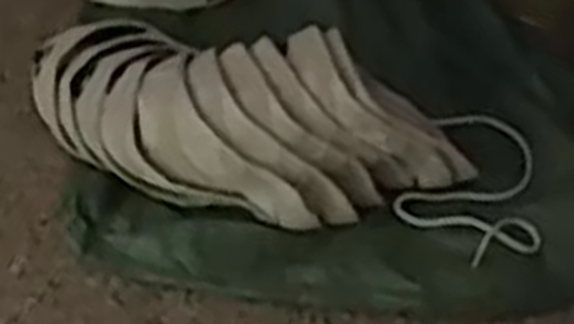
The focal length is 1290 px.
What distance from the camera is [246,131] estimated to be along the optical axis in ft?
4.025

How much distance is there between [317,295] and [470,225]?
169 millimetres

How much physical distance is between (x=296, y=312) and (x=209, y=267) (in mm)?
97

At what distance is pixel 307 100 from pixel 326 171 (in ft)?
0.232

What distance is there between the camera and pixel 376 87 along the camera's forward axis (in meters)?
1.286

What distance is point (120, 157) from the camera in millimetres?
1292

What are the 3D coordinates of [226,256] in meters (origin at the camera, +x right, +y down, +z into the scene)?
(-0.058, 0.091, 1.250)

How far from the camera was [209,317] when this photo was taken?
1.200 m

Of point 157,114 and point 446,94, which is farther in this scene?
point 446,94

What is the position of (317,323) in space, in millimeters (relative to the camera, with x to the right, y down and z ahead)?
(27, 148, 1204)

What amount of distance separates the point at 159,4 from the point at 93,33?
0.272 m

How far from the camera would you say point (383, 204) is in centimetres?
128.9

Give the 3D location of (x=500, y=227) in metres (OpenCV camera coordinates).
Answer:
(0.202, 0.061, 1.253)

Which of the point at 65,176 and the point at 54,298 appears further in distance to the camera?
the point at 65,176

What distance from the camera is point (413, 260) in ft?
4.110

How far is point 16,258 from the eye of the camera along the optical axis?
125.7 cm

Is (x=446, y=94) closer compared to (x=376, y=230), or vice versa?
(x=376, y=230)

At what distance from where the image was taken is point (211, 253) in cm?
124.9

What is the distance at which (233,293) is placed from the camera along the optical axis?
1.225m

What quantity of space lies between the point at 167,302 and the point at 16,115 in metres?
0.324

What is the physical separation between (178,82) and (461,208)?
12.04 inches

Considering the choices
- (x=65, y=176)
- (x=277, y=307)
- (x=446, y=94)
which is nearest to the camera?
(x=277, y=307)

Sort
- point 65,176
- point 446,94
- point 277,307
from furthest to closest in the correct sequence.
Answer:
point 446,94, point 65,176, point 277,307
